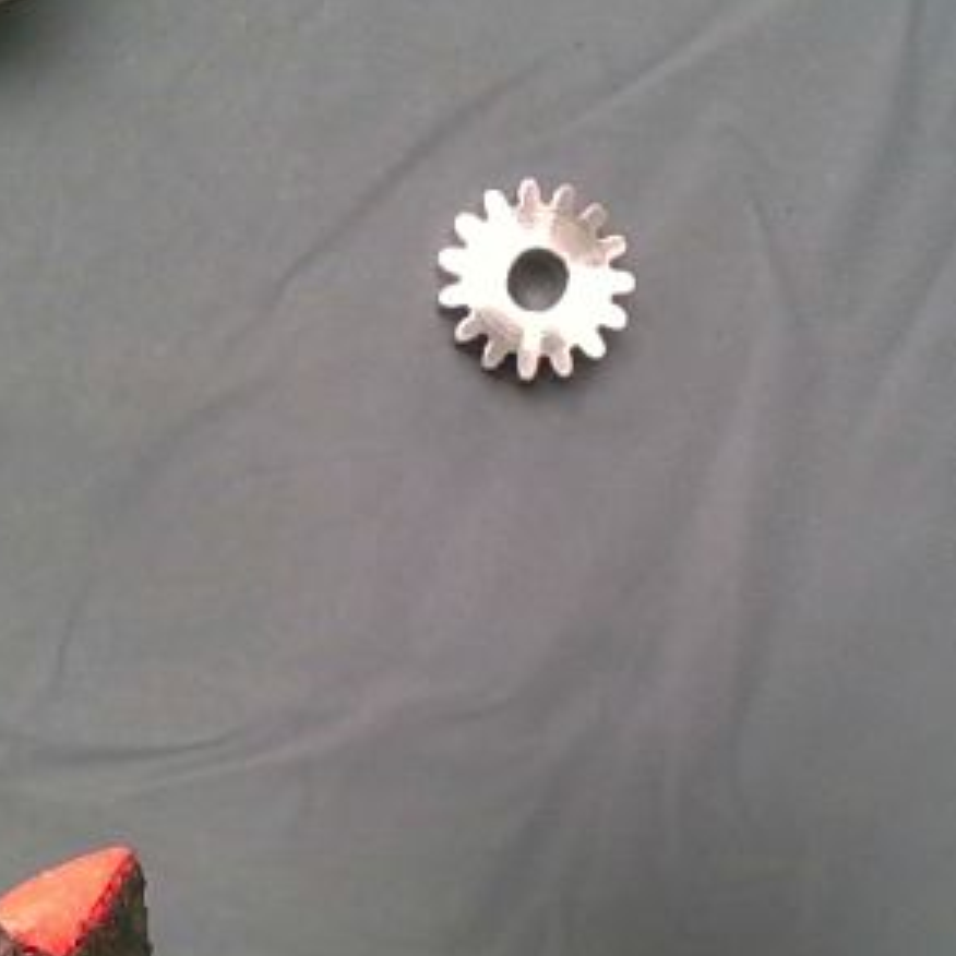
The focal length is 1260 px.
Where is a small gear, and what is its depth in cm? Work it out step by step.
Location: (541, 279)
Edges: (468, 213), (605, 350)
Span in pixels = sqrt((605 - 468)^2 + (350 - 213)^2) = 194 px
Physical span: about 5.0 cm
Depth = focal length * physical span / span in pixels = 1260 * 5.0 / 194 = 32.5 cm
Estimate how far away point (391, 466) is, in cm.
35.2
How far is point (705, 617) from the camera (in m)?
0.367
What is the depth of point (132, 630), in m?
0.349
